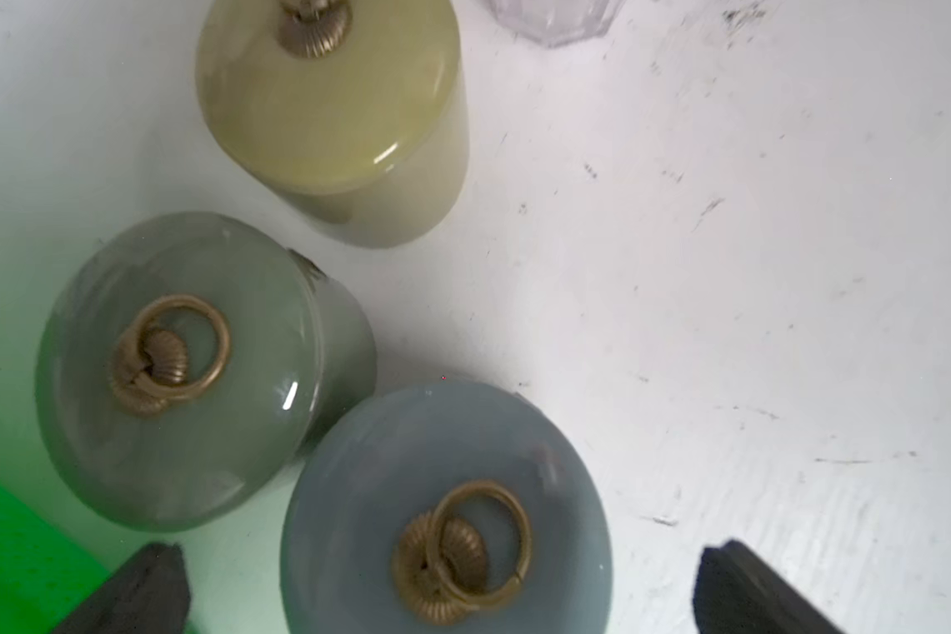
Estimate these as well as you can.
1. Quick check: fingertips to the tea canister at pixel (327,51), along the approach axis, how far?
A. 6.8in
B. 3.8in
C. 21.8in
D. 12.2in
B
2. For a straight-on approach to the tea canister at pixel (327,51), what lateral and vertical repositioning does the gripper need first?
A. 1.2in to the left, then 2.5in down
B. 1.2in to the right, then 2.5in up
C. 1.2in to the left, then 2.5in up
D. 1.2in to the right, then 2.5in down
C
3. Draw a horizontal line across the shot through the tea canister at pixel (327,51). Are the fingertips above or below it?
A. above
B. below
B
